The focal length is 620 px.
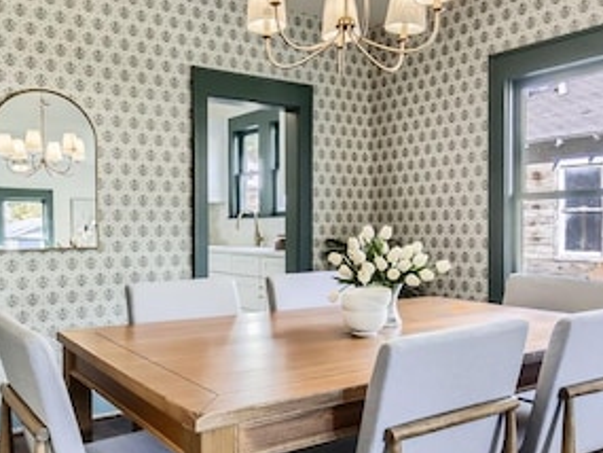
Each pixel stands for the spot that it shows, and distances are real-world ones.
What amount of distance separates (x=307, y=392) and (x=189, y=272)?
2.76m

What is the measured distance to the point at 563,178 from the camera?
3870 mm

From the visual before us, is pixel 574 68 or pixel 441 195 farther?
pixel 441 195

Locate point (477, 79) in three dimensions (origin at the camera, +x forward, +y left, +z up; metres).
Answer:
(4.23, -1.18, 0.99)

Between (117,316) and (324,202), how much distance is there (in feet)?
5.92

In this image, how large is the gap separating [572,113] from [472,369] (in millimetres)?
2809

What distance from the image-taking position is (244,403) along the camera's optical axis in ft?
4.53

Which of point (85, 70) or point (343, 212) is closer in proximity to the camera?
point (85, 70)

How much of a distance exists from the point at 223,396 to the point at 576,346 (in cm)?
100

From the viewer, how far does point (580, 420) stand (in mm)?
1842

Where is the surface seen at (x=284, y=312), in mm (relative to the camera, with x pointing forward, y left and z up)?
(2710, 78, -375)

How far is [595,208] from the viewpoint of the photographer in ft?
12.1

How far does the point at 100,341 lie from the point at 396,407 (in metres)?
1.09

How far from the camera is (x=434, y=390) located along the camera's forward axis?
1.46m

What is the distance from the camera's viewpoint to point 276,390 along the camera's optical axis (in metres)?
1.49

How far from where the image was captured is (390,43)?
16.2 ft

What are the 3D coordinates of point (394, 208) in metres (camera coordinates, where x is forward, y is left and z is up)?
(4.90, -0.72, 0.14)

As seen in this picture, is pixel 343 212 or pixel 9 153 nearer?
pixel 9 153

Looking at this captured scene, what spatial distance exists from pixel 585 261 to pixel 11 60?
3540 millimetres

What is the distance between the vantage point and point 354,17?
94.9 inches

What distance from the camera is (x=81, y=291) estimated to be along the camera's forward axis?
3.75 m

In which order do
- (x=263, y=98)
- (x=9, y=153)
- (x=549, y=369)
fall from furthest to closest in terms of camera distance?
1. (x=263, y=98)
2. (x=9, y=153)
3. (x=549, y=369)

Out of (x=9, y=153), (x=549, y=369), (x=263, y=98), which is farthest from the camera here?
(x=263, y=98)
